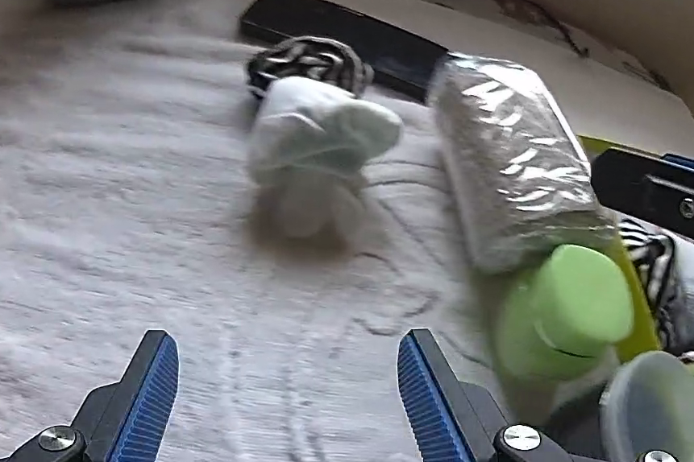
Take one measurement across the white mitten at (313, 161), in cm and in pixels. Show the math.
Actual span: about 7.7 cm
Edges: (284, 231), (343, 90)
Span in the image = sqrt((343 - 284)^2 + (231 - 90)^2) = 153 px
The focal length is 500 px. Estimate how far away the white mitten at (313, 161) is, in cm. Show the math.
Distance = focal length * actual span / span in the image = 500 * 7.7 / 153 = 25.2 cm
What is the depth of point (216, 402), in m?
0.191
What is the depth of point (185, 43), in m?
0.324
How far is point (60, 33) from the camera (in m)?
0.312
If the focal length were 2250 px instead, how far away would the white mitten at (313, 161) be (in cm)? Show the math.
Distance = focal length * actual span / span in the image = 2250 * 7.7 / 153 = 113.2 cm
